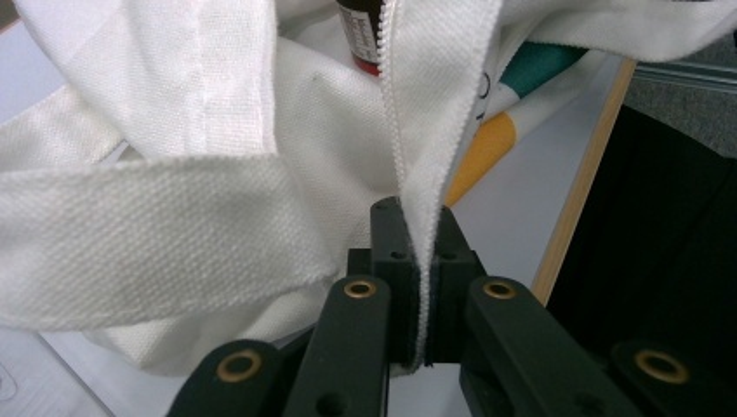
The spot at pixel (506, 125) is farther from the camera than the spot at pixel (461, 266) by 7.8 centimeters.
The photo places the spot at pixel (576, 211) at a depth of 14.3 centimeters.
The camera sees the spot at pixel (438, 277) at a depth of 7.9 centimeters.
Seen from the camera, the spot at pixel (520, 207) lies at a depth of 14.8 centimeters.
